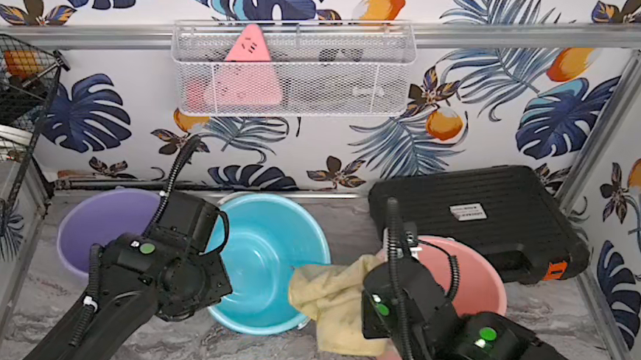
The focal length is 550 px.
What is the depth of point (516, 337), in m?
0.534
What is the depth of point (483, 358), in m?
0.514
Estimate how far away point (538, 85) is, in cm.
105.3
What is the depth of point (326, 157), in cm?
120.1
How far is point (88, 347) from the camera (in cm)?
49.9
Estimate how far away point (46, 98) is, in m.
0.890
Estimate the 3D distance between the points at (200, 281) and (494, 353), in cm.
36.8
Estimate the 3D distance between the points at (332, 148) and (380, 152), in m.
0.104
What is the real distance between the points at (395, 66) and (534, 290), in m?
0.532
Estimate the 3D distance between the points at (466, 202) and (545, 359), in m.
0.679
